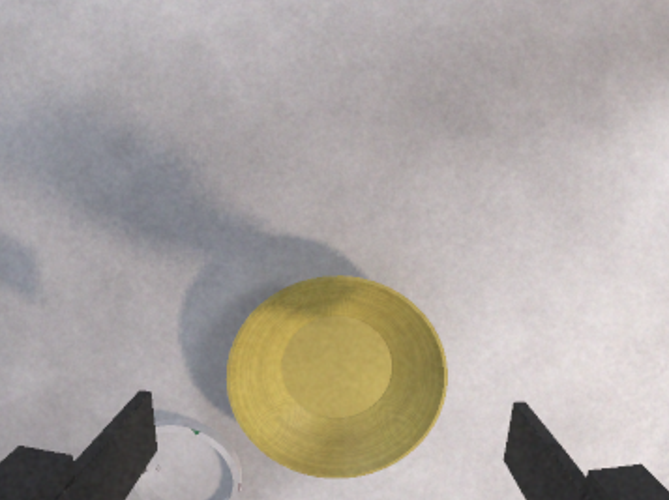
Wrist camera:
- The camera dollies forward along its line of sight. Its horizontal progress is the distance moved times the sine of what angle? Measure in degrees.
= 8
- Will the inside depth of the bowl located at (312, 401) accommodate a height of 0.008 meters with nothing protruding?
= yes
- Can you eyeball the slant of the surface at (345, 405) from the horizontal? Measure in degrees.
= 0
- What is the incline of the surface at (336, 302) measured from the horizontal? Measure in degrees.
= 42
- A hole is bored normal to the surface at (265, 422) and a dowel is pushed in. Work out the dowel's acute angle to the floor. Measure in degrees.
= 45
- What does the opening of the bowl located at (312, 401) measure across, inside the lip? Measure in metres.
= 0.081
